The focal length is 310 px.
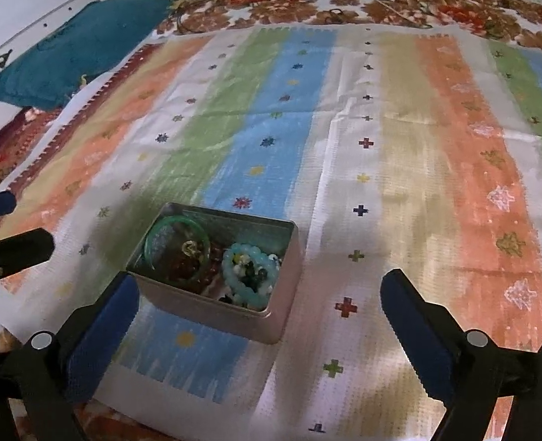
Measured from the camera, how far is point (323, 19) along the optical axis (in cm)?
69.3

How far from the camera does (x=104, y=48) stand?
2.356 ft

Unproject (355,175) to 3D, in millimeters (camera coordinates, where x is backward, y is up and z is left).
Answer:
(-364, 54, -102)

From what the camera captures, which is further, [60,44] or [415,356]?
[60,44]

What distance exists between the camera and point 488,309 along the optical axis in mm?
237

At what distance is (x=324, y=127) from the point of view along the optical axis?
0.425 metres

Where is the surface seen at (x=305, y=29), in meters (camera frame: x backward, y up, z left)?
(-0.668, 0.474, -0.090)

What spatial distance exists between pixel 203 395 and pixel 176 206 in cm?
18.3

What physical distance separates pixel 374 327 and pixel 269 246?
0.127m

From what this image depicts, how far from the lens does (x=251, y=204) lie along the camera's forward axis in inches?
14.54

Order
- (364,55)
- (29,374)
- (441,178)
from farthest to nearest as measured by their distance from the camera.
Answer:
(364,55)
(441,178)
(29,374)

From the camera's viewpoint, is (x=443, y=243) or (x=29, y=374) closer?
(x=29, y=374)

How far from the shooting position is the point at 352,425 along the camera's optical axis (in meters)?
0.198

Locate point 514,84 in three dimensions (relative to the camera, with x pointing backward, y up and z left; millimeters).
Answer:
(-440, 261, -501)

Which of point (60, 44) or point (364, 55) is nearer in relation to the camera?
point (364, 55)

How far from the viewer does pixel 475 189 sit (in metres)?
0.322

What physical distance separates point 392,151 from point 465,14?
635 millimetres

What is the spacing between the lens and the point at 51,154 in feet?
1.724

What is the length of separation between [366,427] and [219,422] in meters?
0.115

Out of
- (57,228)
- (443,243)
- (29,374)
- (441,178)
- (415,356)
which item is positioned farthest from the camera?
(57,228)

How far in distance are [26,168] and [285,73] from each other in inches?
23.08

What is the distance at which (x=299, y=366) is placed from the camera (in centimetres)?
23.8

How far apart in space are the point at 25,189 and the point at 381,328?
0.633 meters
